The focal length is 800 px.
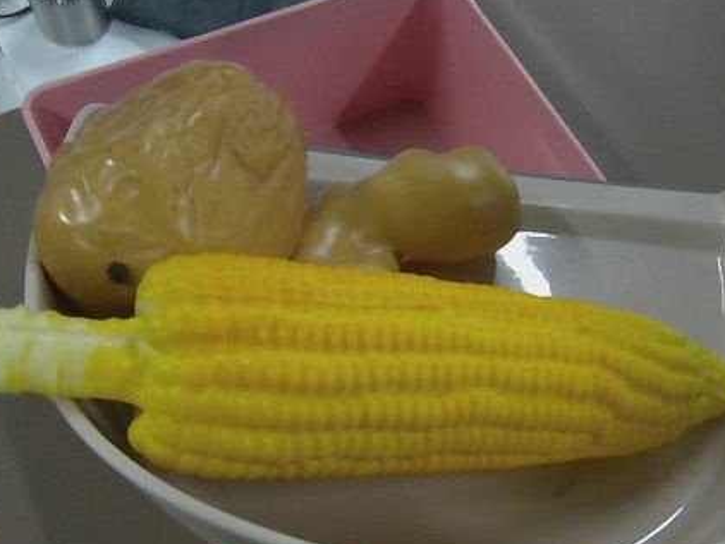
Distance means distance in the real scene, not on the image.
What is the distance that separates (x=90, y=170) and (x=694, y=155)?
18.24 inches

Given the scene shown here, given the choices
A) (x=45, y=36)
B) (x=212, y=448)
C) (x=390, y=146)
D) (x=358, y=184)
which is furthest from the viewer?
(x=45, y=36)

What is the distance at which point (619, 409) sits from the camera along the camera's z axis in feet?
0.585

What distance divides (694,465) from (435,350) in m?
0.089

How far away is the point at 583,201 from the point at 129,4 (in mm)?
540

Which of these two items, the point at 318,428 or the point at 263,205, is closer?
the point at 318,428

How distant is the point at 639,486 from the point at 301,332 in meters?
0.102

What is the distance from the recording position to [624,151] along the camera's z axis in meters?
0.535

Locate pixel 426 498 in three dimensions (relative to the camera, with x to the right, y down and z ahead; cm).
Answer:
(1.5, 5.5, 18.9)

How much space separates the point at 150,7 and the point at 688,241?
55.2 cm

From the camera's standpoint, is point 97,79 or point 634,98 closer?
point 97,79

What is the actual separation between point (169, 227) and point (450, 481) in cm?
8.9

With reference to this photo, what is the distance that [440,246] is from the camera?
0.207 m

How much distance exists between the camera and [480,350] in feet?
0.552

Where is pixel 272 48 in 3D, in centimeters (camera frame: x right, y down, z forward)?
(-4.9, -12.3, 45.5)

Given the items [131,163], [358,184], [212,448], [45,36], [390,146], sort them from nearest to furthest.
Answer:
[212,448]
[131,163]
[358,184]
[390,146]
[45,36]

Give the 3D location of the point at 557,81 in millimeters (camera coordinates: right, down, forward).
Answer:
(136, -133, 560)

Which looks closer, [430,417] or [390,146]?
[430,417]

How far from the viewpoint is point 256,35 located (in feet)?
1.453

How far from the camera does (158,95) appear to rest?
19.3cm

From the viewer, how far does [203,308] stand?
15.5 cm

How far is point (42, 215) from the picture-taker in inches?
6.97

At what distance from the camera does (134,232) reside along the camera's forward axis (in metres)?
0.171
